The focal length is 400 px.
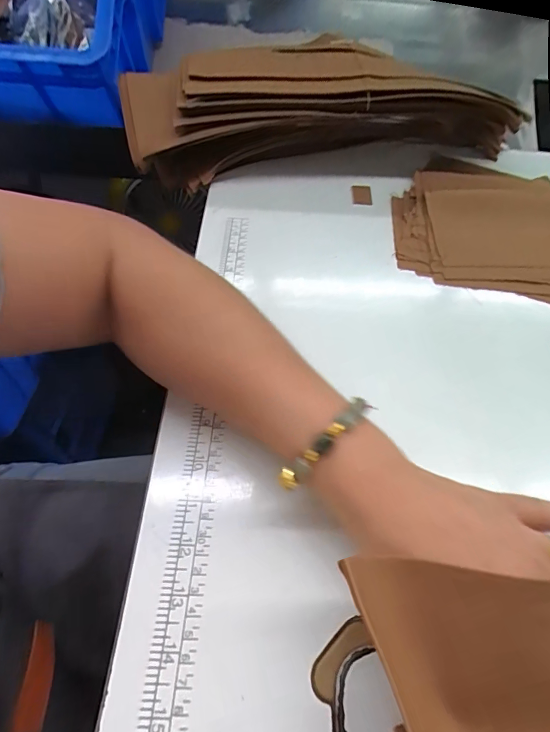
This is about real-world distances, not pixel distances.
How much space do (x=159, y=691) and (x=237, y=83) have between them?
1.562 ft

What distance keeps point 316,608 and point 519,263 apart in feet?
1.129

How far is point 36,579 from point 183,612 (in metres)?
0.193

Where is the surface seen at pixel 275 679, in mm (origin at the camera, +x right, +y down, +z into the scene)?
(0, 159, 201)

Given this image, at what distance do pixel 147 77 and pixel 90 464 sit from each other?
42.6cm

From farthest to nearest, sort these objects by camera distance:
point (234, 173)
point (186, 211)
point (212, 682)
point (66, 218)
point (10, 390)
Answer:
point (10, 390), point (186, 211), point (234, 173), point (66, 218), point (212, 682)

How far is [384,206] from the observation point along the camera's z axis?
1.365 ft

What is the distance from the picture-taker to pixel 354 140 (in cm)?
44.4

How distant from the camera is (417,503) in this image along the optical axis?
0.672ft

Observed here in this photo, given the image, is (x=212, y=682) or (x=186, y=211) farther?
(x=186, y=211)

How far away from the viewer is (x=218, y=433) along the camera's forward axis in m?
0.271

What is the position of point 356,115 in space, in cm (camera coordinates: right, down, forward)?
(8.1, -25.0, 39.6)

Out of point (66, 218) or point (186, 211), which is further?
point (186, 211)

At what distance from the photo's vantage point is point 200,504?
246 mm

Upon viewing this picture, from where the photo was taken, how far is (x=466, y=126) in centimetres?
46.2

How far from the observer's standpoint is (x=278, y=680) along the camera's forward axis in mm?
201

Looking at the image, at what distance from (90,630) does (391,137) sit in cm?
57.8

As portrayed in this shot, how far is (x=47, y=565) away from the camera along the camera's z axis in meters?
0.335

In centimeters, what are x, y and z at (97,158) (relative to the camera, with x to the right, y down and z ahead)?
(-24.2, -28.3, 54.1)

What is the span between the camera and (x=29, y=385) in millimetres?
644

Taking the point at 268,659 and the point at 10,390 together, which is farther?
the point at 10,390

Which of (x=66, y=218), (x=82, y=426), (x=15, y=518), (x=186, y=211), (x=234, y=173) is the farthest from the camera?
(x=82, y=426)

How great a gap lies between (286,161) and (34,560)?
456 millimetres
